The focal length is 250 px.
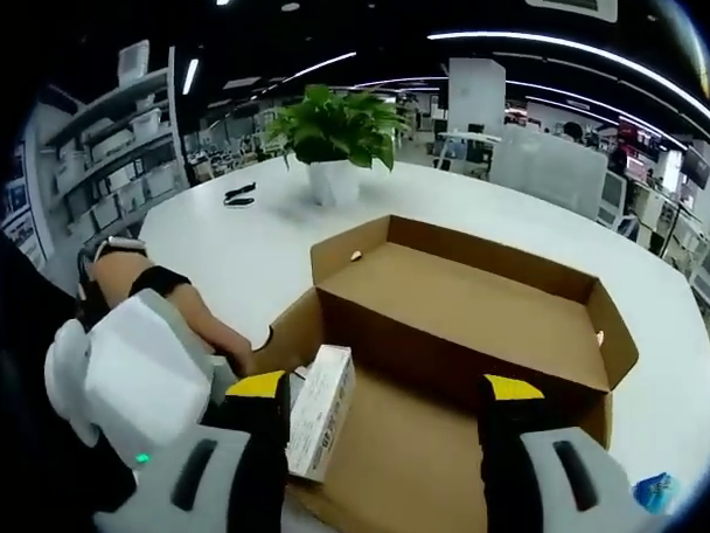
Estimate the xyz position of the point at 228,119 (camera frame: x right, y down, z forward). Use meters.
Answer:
(-2.908, -3.254, 4.253)

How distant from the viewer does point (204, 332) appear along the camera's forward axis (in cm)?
13.7

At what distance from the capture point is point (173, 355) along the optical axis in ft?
0.288

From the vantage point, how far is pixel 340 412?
0.190 metres

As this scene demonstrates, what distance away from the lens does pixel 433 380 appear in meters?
0.207

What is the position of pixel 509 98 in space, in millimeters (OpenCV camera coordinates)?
(3158, -3568, 3488)

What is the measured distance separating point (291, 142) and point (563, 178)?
0.937m

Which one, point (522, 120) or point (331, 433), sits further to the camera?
point (522, 120)

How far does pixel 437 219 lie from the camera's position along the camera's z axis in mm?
542

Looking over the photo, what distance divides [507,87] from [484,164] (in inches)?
99.90

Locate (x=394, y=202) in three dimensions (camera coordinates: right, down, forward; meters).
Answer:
(0.104, -0.171, 0.641)

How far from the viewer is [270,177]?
105.9 cm

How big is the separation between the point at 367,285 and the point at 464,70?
18.447 ft

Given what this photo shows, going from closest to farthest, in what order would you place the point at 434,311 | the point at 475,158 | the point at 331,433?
the point at 331,433 → the point at 434,311 → the point at 475,158

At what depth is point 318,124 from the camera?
500 millimetres

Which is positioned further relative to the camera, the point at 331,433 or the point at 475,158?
the point at 475,158

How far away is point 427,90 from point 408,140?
4.506 feet

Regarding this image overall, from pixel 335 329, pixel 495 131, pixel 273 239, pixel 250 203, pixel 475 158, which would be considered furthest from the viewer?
pixel 495 131

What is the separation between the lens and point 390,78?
4436 mm

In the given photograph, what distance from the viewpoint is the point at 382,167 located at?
0.974 metres

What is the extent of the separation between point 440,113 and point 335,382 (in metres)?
5.748

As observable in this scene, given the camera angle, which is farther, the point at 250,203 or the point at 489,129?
the point at 489,129

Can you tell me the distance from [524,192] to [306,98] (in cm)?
83.0
